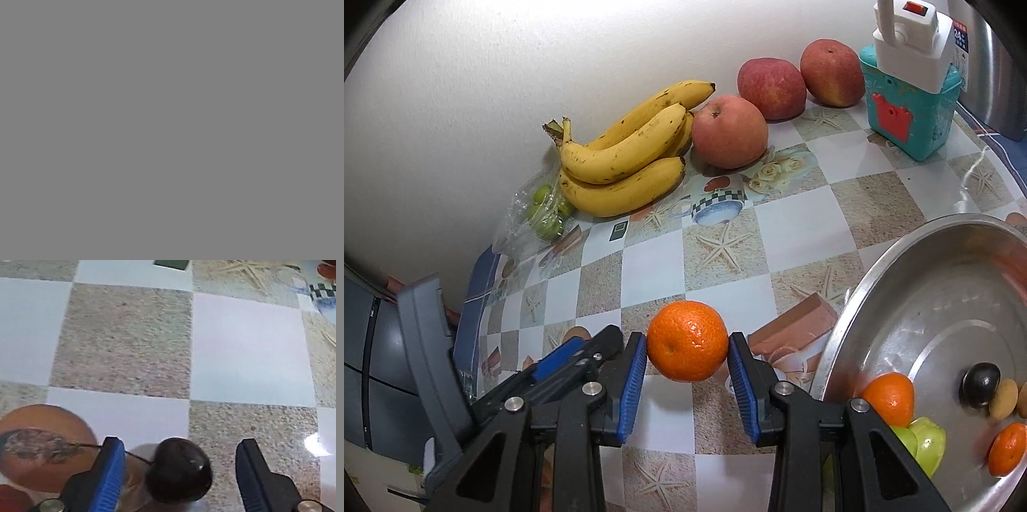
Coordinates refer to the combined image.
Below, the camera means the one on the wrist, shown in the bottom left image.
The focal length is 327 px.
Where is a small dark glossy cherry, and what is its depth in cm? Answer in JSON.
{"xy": [178, 473], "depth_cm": 12.0}
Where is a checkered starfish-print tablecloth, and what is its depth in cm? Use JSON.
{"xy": [118, 347], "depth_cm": 15.9}
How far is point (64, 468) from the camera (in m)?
0.13
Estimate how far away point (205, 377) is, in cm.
15.8
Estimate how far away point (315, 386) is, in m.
0.16
